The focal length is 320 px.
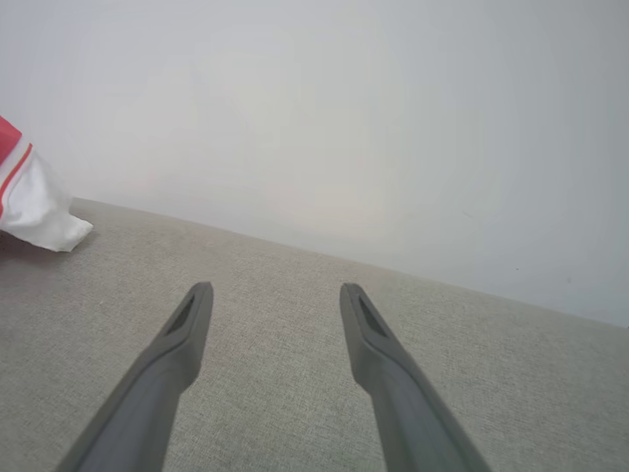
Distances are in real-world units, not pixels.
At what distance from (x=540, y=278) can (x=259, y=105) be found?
0.451 metres

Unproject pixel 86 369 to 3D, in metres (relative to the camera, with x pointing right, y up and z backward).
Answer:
(-0.155, -0.092, -0.200)

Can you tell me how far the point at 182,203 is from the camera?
1.836 ft

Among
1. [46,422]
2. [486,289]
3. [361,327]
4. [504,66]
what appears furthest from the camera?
[486,289]

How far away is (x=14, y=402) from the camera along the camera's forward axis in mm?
174

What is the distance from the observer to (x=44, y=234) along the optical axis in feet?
0.928

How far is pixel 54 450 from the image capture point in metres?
0.157

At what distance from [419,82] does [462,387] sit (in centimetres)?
32.7

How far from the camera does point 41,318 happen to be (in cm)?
23.1

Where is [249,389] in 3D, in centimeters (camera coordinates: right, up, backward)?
(-4.2, -10.0, -20.6)

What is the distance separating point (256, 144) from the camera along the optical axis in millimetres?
482

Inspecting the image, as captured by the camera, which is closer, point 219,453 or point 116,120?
point 219,453

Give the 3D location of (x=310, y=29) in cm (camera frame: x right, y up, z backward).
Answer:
(-0.5, 25.3, -39.5)

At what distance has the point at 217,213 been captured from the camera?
55.4cm

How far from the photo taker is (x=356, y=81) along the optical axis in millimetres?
410

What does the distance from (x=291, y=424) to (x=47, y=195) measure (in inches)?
11.98

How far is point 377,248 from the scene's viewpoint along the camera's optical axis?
0.507 metres

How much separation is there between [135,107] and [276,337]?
0.471 metres

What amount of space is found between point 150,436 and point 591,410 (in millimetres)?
289

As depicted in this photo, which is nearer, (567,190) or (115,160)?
(567,190)

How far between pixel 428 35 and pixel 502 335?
0.318 meters

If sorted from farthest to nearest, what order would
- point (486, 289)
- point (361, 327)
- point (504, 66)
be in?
1. point (486, 289)
2. point (504, 66)
3. point (361, 327)
